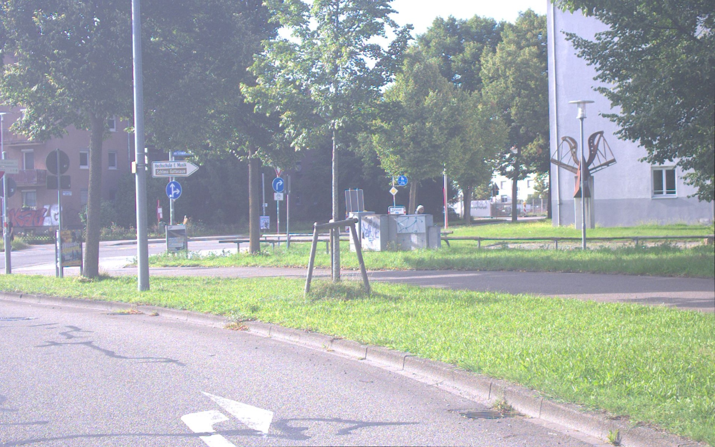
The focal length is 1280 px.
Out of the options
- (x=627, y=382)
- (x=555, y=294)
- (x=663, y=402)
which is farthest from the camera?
(x=555, y=294)

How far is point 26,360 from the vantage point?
524 inches

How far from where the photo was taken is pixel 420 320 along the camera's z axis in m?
15.7

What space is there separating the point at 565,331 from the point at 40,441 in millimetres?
6934

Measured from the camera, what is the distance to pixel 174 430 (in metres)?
8.77

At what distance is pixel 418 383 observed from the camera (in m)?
11.2

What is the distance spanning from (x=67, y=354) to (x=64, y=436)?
4.94m

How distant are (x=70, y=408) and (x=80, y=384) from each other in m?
1.36

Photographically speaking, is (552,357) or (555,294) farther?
(555,294)

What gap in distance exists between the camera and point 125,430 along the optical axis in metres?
8.92

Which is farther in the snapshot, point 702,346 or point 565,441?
point 702,346

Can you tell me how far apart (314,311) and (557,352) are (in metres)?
6.14

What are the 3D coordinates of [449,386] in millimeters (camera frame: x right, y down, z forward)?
(819, 1446, 11110)

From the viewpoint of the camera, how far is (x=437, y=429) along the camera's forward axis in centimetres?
880

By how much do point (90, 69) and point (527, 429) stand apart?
664 inches

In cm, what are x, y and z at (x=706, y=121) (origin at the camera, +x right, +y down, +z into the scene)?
(646, -178, 2343)

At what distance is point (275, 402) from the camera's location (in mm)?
10138

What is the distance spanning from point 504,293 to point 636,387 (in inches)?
403

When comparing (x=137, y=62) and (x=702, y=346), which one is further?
(x=137, y=62)

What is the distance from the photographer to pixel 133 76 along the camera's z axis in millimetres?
28566

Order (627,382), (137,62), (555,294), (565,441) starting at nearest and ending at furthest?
(565,441)
(627,382)
(555,294)
(137,62)

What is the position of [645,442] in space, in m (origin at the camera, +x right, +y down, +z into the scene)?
(1.79, 1.37, 7.89)

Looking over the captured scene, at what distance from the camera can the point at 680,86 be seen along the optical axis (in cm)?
2240
